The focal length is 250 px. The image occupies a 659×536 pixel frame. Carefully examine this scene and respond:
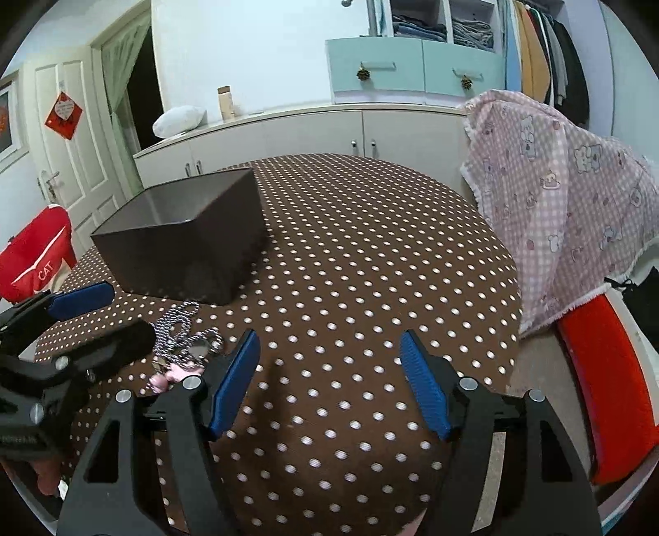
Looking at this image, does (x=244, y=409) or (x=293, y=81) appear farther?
(x=293, y=81)

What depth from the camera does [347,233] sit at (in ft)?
0.730

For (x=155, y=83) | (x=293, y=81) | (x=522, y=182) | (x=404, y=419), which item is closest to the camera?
(x=404, y=419)

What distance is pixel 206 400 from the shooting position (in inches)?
2.65

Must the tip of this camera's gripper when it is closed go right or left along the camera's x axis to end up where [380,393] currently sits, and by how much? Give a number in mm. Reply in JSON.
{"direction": "right", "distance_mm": 24}

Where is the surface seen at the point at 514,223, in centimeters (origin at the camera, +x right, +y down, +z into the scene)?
(57.9, -14.1, 63.4)

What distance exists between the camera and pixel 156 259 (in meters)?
0.148

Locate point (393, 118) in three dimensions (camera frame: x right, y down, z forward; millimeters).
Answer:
(233, -546, 788)

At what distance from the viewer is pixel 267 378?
0.409 ft

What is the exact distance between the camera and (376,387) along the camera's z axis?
4.56 inches

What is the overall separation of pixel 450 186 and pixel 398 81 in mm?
474

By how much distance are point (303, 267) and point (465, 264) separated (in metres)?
0.123

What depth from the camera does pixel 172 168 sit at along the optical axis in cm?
97.9

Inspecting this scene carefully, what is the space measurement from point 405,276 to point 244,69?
1.515 metres

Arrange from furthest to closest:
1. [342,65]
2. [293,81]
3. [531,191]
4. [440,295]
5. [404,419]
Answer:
[293,81], [342,65], [531,191], [440,295], [404,419]

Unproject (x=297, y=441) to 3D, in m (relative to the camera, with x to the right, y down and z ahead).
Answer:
(-0.015, 0.079, 0.097)

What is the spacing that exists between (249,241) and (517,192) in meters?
0.786

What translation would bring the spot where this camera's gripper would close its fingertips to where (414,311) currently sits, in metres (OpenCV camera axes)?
(0.051, -0.011, 0.019)

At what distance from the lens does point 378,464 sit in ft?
0.279

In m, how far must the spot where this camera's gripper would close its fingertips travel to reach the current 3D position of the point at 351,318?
0.026

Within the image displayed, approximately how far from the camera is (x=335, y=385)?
0.119 metres

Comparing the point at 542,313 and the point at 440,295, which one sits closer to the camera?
the point at 440,295

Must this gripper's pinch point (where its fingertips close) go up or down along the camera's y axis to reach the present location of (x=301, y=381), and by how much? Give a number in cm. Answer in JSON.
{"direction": "down", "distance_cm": 2.2}

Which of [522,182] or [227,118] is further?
[227,118]

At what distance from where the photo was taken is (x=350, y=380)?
0.120 meters

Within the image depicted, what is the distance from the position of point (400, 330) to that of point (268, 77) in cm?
148.3

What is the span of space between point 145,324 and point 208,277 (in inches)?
2.58
